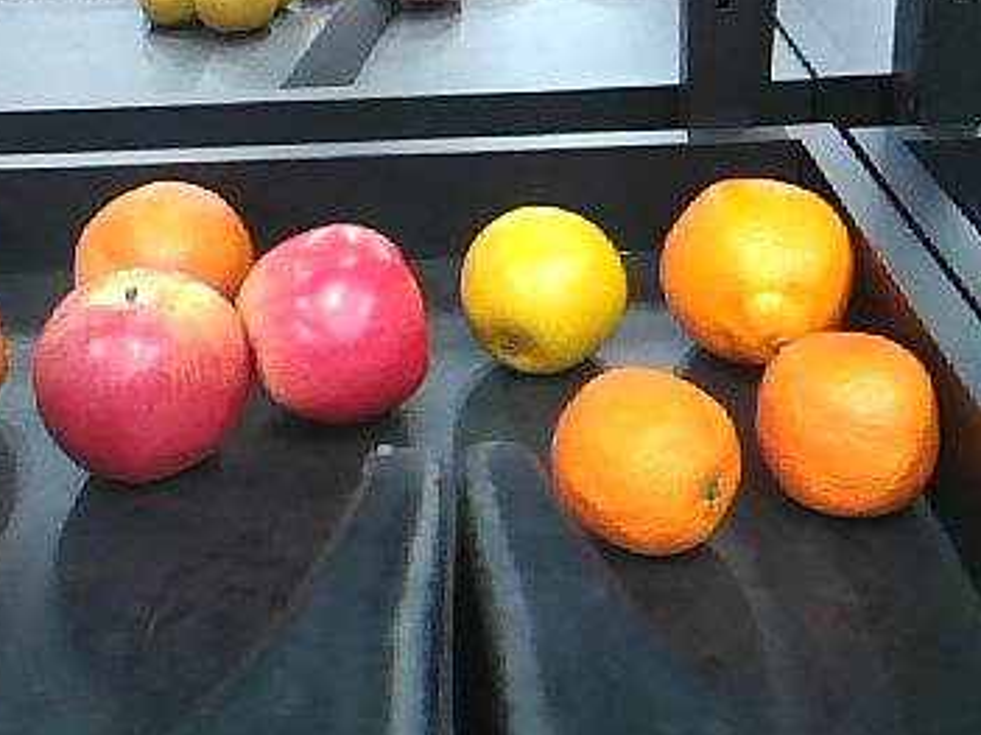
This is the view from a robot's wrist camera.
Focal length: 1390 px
The camera sees the apple at (141, 367) at a depth of 59.5 centimetres.
The physical width of the apple at (141, 367) comes out to 9.1 centimetres.
